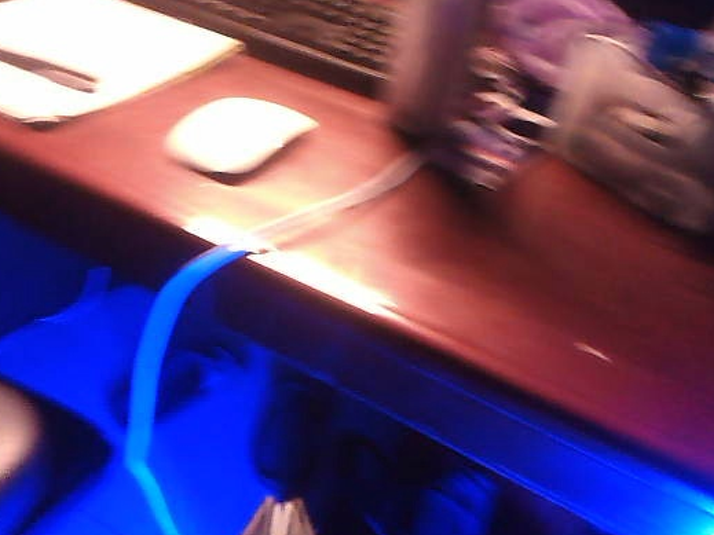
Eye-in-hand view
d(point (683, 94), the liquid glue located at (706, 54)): 100 mm.
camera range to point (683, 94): 424 mm.
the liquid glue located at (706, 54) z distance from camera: 492 mm.
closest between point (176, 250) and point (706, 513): Point (706, 513).
